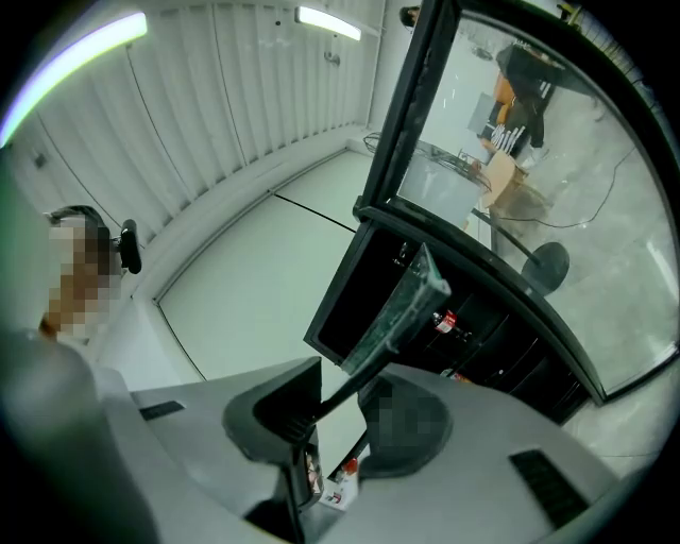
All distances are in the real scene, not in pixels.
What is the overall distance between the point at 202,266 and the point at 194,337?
0.613 meters

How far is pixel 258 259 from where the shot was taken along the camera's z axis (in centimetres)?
120.9

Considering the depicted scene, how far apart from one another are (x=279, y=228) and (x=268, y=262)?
36.0 centimetres

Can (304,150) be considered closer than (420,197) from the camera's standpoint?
No

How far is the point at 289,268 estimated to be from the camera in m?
1.187

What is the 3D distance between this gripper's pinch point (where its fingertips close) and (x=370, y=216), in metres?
0.169

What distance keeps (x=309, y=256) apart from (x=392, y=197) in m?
1.098

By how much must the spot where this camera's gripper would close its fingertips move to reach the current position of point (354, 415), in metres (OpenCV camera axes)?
(0.080, 0.702, 0.596)

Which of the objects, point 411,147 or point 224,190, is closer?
point 411,147

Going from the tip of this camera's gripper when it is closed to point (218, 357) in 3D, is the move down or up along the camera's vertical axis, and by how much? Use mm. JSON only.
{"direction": "down", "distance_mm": 501}

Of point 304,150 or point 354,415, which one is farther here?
point 304,150

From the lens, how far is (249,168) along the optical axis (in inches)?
56.46

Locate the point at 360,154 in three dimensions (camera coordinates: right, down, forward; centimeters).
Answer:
(30.7, -186.1, 213.4)

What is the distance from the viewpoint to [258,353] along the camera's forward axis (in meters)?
0.902

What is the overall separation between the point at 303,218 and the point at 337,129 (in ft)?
6.455

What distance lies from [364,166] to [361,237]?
2249 mm

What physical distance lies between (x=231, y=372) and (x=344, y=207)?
1.663 m

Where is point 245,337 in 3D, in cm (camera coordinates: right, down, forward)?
(-62.7, 41.1, 94.0)

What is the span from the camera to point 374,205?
0.654ft

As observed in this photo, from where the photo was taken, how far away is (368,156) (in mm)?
2114

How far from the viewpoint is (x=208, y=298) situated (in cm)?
104.3

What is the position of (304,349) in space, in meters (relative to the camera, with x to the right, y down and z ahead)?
(-0.225, 0.457, 0.936)

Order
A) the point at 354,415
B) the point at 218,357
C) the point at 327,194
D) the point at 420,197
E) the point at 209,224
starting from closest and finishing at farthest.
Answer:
the point at 420,197 < the point at 354,415 < the point at 218,357 < the point at 209,224 < the point at 327,194

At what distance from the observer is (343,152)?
2.141 metres

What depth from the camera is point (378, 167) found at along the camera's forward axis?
0.166 meters

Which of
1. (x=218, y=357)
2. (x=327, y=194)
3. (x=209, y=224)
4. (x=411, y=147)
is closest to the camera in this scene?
(x=411, y=147)

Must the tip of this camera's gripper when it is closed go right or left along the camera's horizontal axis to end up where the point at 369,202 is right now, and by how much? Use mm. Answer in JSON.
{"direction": "right", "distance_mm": 44}
